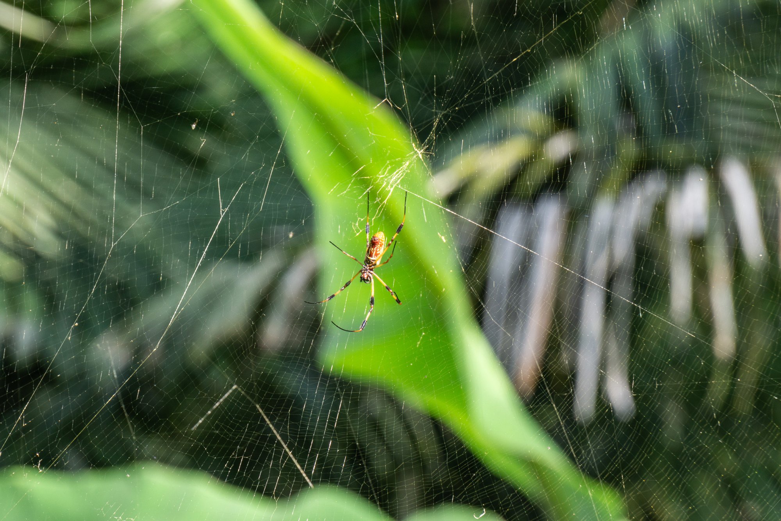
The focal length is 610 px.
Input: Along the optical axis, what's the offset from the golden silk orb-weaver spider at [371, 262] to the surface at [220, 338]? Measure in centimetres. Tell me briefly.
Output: 4.9 centimeters behind.
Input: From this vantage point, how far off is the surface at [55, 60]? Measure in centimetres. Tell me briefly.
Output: The depth is 36.0 centimeters.
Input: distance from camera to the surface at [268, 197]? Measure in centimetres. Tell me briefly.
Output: Around 37.3 centimeters.
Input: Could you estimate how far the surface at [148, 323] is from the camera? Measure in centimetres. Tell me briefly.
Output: 35.4 centimeters, roughly.
